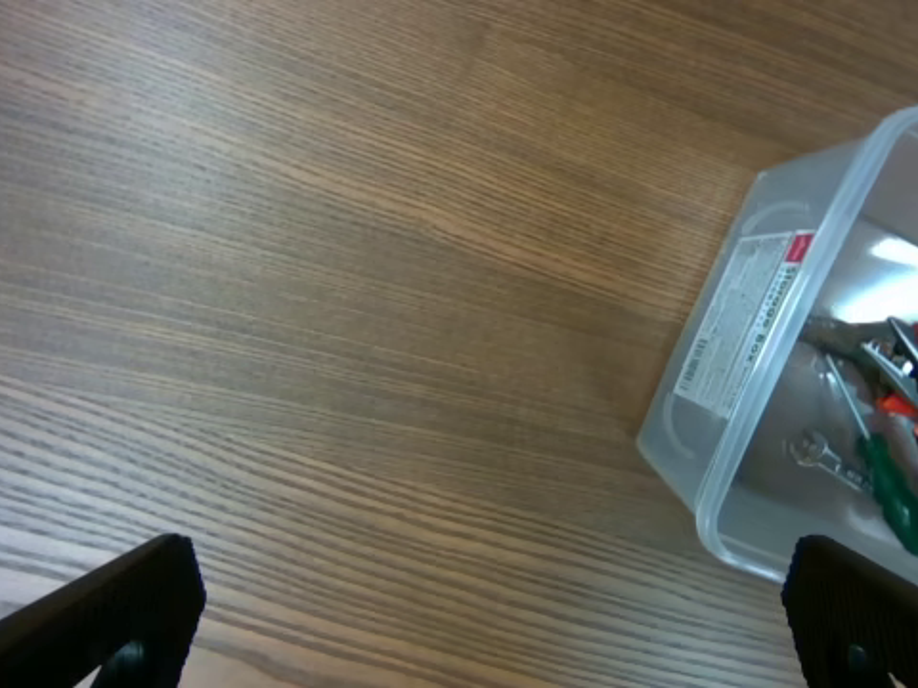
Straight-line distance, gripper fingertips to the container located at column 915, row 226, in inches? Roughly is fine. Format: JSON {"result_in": 14}
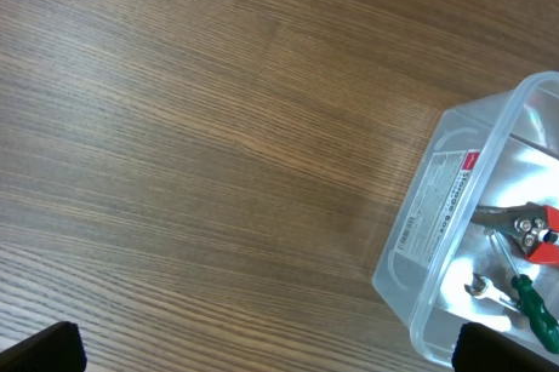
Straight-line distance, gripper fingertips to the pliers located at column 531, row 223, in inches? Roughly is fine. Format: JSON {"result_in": 13}
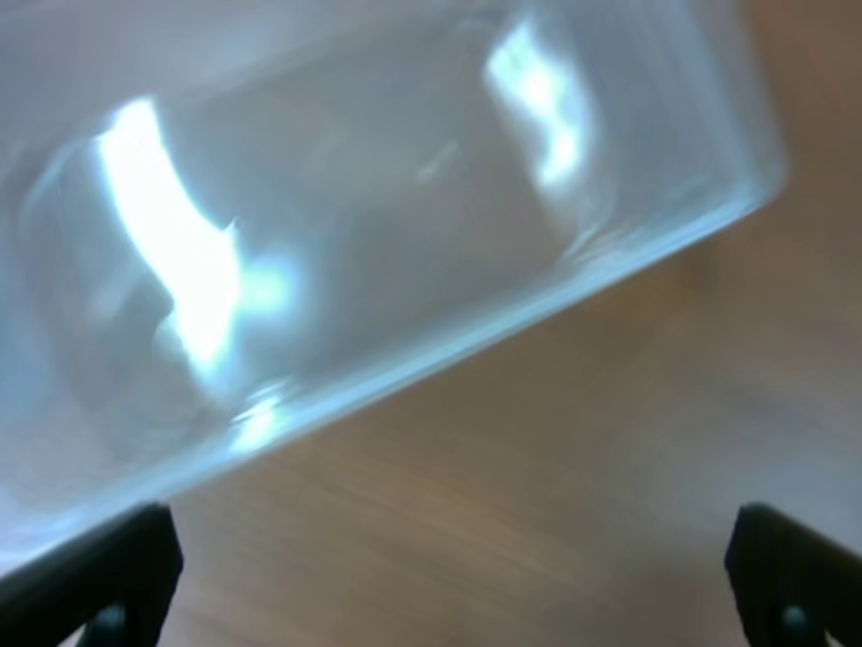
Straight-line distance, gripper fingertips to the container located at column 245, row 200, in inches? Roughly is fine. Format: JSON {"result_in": 10}
